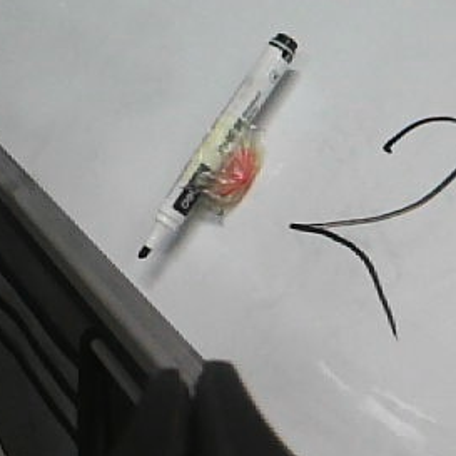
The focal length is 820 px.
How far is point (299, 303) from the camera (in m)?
0.37
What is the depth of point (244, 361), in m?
0.37
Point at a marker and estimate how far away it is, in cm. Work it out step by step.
Location: (243, 109)
Endpoints: (140, 258), (289, 39)
Size in pixels = √((289 - 140)² + (258 - 39)²) = 265 px
Real size ≈ 13.9 cm
Distance from the camera = focal length × real size / size in pixels = 820 × 13.9 / 265 = 43.0 cm
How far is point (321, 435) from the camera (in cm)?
33.0
